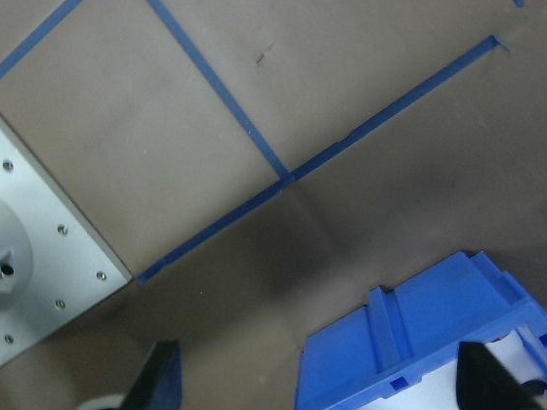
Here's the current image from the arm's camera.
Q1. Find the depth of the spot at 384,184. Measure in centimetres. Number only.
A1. 40.5

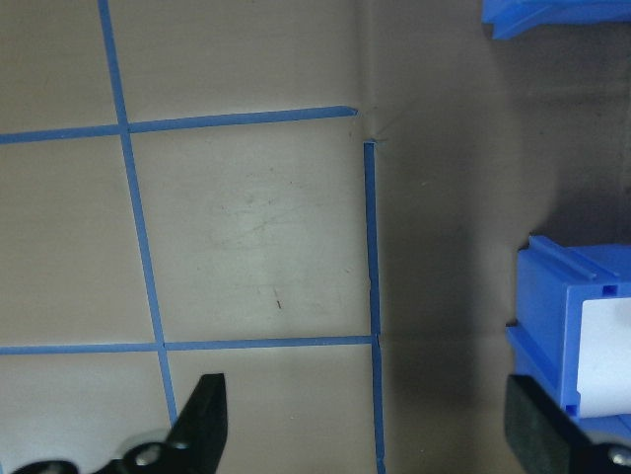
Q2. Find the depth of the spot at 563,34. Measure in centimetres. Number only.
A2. 39.7

